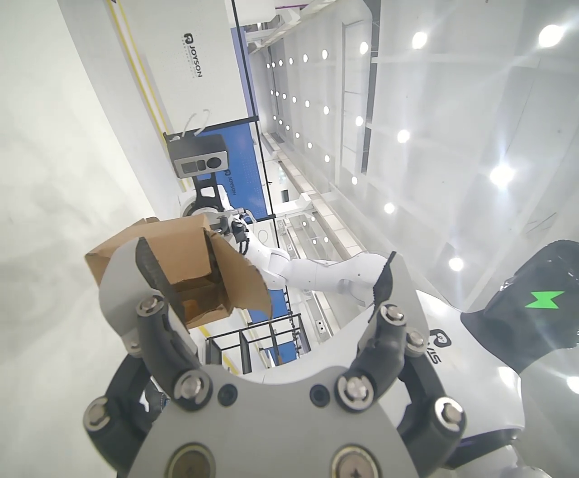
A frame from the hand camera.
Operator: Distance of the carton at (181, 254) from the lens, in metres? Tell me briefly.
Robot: The depth of the carton at (181, 254) is 0.15 m.
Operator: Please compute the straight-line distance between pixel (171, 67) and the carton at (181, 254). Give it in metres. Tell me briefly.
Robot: The carton at (181, 254) lies at a distance from pixel (171, 67) of about 2.98 m.
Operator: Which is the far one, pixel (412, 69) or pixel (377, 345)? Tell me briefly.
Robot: Given pixel (412, 69) and pixel (377, 345), the farther one from the lens is pixel (412, 69).
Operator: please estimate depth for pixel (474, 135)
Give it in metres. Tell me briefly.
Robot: Pixel (474, 135) sits 3.08 m from the camera.
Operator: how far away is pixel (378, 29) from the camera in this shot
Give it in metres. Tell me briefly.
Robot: The range from the camera to pixel (378, 29) is 3.84 m.
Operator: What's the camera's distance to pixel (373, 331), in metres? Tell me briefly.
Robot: From the lens, pixel (373, 331) is about 0.08 m away.
